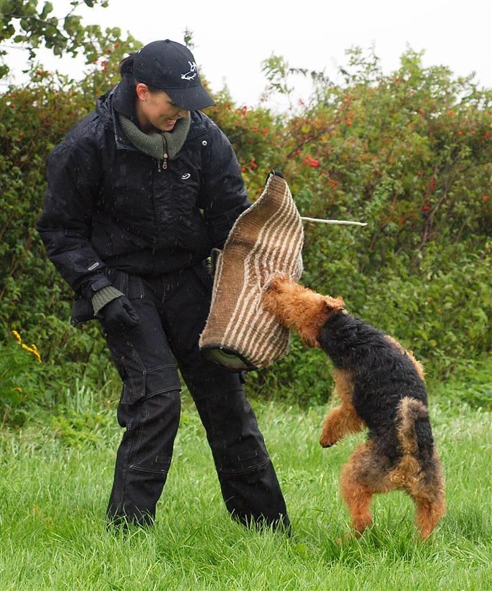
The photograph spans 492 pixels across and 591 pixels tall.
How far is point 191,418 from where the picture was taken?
565 inches

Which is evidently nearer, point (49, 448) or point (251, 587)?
point (251, 587)

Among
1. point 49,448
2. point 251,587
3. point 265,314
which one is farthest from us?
point 49,448

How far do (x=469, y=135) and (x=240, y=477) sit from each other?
37.4 feet

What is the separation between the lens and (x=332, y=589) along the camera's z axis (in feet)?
22.5

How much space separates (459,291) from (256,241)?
33.8ft

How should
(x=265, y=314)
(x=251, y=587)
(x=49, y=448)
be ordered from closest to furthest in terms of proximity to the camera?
(x=251, y=587)
(x=265, y=314)
(x=49, y=448)

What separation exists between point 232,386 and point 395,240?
10497 millimetres

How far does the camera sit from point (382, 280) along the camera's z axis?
1830 cm

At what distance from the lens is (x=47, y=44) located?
12.4 meters

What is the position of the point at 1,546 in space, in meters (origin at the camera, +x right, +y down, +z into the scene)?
(-1.09, 1.12, 7.82)

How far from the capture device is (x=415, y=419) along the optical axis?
25.0 feet

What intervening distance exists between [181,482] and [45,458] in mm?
1834

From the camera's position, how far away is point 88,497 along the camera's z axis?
9.72 metres

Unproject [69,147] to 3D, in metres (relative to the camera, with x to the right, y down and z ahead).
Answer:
(-0.81, -0.68, 8.09)

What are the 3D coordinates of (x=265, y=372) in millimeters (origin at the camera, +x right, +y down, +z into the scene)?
(188, 728, 16604)

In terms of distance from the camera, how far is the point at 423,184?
768 inches

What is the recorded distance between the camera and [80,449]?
12678 mm

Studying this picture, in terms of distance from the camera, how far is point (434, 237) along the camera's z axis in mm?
20071

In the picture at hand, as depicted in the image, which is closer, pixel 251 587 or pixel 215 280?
pixel 251 587

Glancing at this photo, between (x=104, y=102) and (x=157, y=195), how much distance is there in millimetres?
589

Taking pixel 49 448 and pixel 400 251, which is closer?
pixel 49 448

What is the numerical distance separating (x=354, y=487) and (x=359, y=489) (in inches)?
1.1
